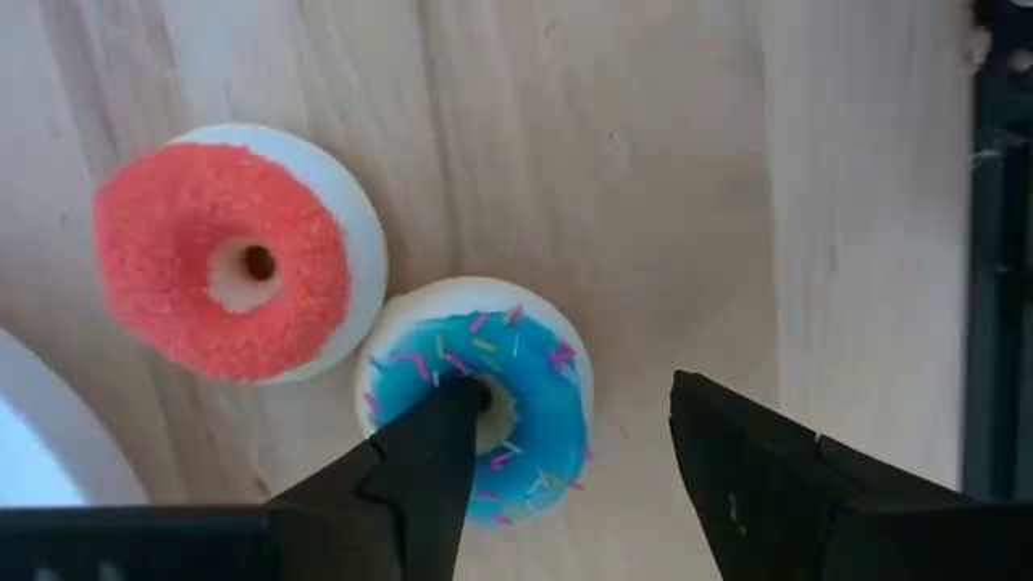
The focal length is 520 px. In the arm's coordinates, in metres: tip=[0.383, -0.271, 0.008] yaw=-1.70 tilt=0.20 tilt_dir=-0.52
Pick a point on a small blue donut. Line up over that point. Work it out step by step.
Small blue donut: at (493, 346)
Spot straight below the gripper: (569, 387)
Gap right in the picture ≈ -0.016 m
Gap up in the picture ≈ 0.013 m
Picture right, in the arm's axes = (cos(yaw), sin(yaw)) = (cos(-1.70), sin(-1.70)) = (-0.129, -0.992)
Picture up, in the arm's axes = (-sin(yaw), cos(yaw)) = (0.992, -0.129)
Move = gap right × picture right + gap up × picture up = -0.016 × (-0.129, -0.992) + 0.013 × (0.992, -0.129) = (0.015, 0.014) m
New position = tip + move = (0.383, -0.271) + (0.015, 0.014) = (0.398, -0.257) m
Distance to move = √(0.015² + 0.014²) = 0.021 m
Lined up to begin with (within 0.02 m)? 0.021 ≥ 0.02, so no
